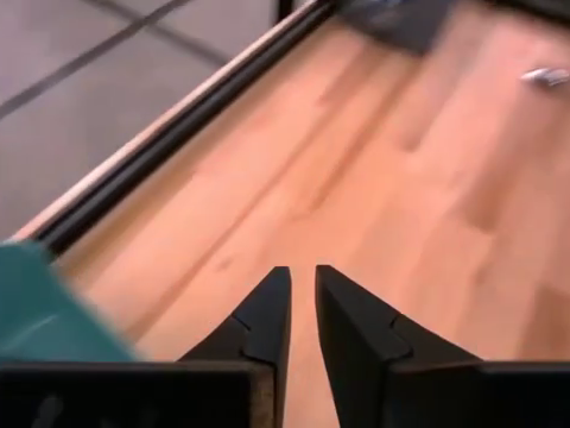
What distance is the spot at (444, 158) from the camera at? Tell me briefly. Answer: Its depth is about 375 mm.
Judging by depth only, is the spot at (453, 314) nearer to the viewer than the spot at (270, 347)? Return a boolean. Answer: False
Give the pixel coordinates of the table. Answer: (301, 296)
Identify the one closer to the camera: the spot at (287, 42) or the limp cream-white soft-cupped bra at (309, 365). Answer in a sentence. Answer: I don't see the limp cream-white soft-cupped bra anywhere in the frame.
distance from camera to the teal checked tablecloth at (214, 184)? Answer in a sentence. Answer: I can't answer that: there isn't a teal checked tablecloth in the photo.
